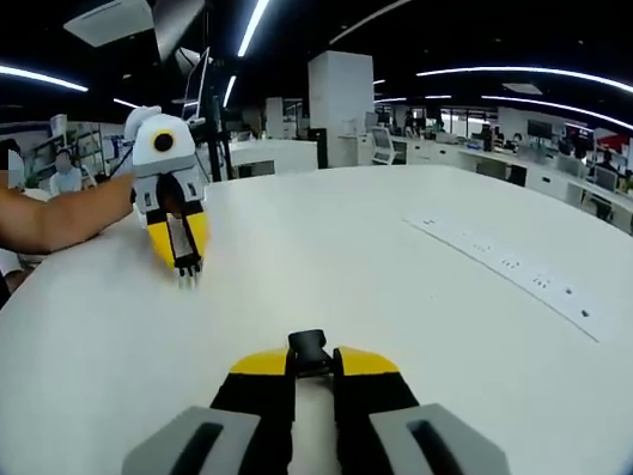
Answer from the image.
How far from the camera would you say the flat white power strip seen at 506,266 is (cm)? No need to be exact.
20
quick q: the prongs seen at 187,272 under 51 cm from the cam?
yep
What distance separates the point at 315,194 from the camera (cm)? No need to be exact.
45
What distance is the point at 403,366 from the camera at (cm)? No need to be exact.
12
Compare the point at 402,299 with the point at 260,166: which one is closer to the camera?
point at 402,299
